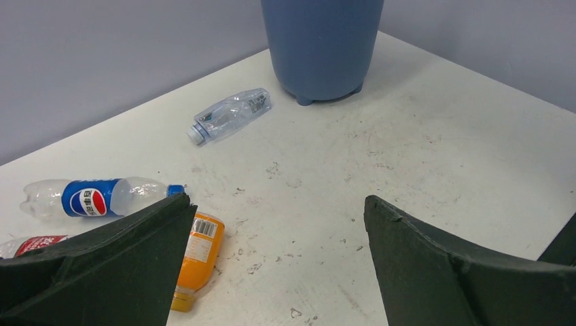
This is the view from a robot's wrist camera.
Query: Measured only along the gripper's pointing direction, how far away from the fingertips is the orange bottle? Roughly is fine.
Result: about 9 cm
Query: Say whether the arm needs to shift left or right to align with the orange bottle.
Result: left
